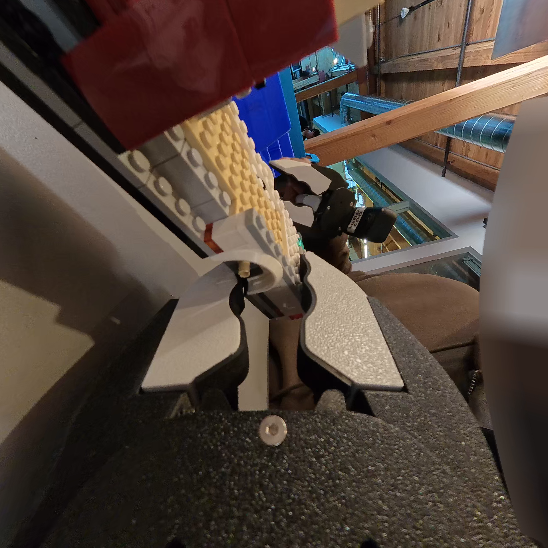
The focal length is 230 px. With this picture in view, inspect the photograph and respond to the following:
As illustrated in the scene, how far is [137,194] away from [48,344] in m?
0.057

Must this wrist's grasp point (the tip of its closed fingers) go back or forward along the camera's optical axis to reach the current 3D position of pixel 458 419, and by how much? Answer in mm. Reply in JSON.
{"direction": "back", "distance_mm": 89}

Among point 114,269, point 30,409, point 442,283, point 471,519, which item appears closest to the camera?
point 471,519

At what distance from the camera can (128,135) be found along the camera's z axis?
0.166 feet

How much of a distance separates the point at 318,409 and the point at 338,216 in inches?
13.04

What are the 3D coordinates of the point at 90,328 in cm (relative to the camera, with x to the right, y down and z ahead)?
(-7.0, 2.1, 8.7)

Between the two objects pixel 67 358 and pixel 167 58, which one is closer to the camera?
pixel 167 58

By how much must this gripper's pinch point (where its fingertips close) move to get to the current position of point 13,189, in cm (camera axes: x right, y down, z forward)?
(-8.3, -1.8, -7.0)

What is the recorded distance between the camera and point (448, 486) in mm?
42

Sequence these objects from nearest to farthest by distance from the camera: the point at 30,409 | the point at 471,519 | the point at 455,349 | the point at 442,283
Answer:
1. the point at 471,519
2. the point at 30,409
3. the point at 455,349
4. the point at 442,283

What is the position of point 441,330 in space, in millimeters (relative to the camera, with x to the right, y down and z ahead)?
(216, 73, 296)

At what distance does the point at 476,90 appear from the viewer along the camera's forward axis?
142.4 cm

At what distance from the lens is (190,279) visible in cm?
16.5

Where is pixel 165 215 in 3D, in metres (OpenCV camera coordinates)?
(-0.033, -0.018, 0.069)

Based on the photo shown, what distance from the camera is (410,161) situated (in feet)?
12.797

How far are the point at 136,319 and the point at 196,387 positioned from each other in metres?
0.065

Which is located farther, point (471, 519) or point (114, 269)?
point (114, 269)

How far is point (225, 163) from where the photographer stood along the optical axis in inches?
3.01

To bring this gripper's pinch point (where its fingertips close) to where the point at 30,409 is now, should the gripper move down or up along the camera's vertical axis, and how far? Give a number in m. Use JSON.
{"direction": "down", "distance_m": 0.048}

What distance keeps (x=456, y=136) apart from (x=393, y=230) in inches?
83.47

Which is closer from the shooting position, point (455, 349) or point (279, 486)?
point (279, 486)

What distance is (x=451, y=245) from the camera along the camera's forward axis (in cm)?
232.3

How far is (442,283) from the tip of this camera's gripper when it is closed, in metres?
0.361

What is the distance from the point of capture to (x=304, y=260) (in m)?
0.119

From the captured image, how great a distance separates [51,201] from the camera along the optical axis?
0.085m

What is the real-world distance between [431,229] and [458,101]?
5.316 ft

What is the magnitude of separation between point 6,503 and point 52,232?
0.077 m
